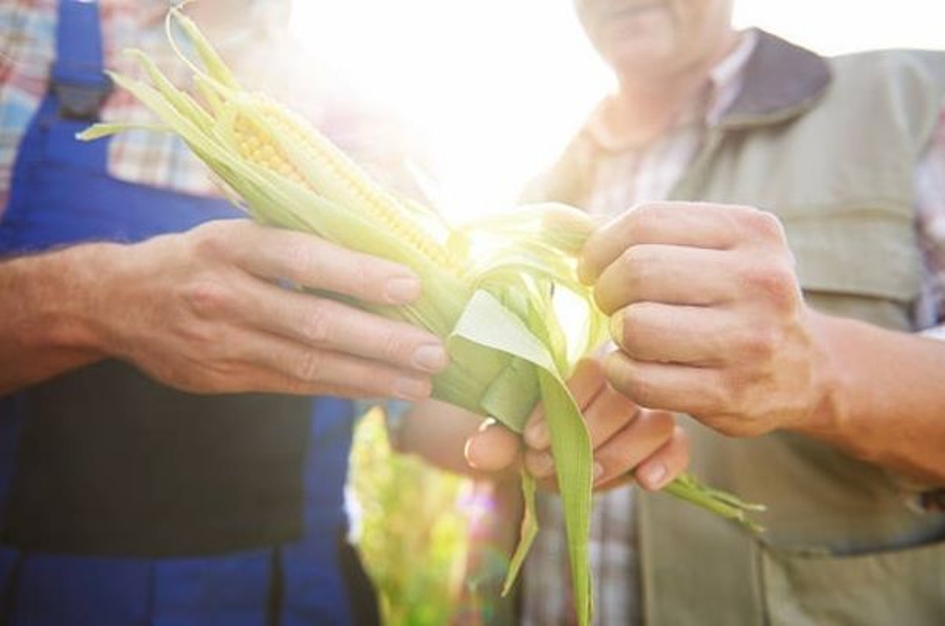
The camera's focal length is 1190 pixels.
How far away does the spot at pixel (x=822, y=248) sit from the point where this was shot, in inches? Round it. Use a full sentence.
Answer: The distance between the lens and the spot at pixel (x=822, y=248) is 36in.
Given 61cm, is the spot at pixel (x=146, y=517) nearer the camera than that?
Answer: no
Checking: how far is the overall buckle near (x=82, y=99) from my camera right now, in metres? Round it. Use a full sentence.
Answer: The range from the camera to the overall buckle near (x=82, y=99) is 0.86m.
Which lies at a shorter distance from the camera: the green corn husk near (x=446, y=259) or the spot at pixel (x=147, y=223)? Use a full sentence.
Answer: Comparing the green corn husk near (x=446, y=259) with the spot at pixel (x=147, y=223), the nearer to the camera is the green corn husk near (x=446, y=259).
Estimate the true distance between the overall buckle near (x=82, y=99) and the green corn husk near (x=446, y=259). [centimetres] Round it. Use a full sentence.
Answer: The estimated distance from the green corn husk near (x=446, y=259) to the overall buckle near (x=82, y=99) is 33cm.
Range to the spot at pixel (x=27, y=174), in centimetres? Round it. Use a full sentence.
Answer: Seen from the camera, the spot at pixel (x=27, y=174) lies at a depth of 85cm.
